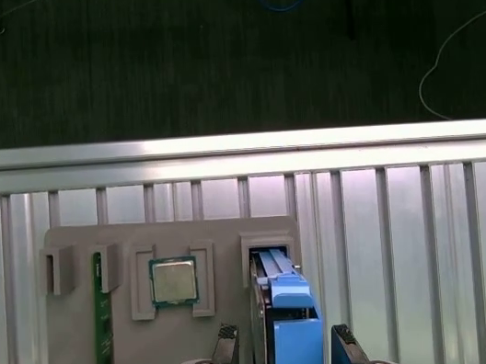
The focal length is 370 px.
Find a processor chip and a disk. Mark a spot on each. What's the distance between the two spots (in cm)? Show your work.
Processor chip: pixel (173, 281), depth ≈ 27.9 cm
Disk: pixel (296, 312), depth ≈ 15.7 cm
Gap in the image plane ≈ 8.6 cm
Depth gap = 27.9 − 15.7 = 12.2 cm
Distance = √(gap in the image plane² + depth gap²) = √(8.6² + 12.2²) = 14.9 cm
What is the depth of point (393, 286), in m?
0.308
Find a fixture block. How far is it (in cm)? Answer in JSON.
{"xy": [75, 327], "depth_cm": 28.7}
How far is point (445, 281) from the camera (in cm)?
31.0
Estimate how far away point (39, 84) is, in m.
1.108
